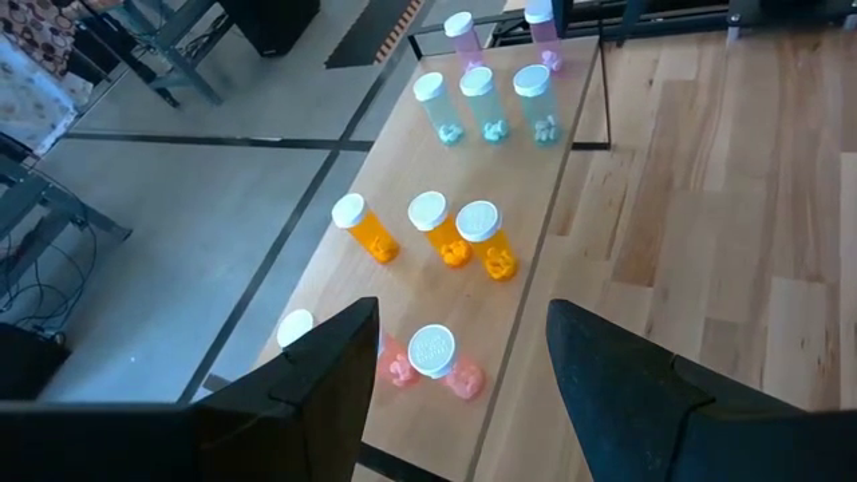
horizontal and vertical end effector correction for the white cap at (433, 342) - 1 centimeter to the left, 7 centimeters down
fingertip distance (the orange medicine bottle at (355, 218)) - 22 centimeters
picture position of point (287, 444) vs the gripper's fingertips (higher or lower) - lower
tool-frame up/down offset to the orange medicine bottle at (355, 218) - 3 centimeters down
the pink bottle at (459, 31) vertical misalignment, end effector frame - 10 centimeters up
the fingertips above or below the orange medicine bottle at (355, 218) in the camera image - below
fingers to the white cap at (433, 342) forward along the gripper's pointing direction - 10 centimeters
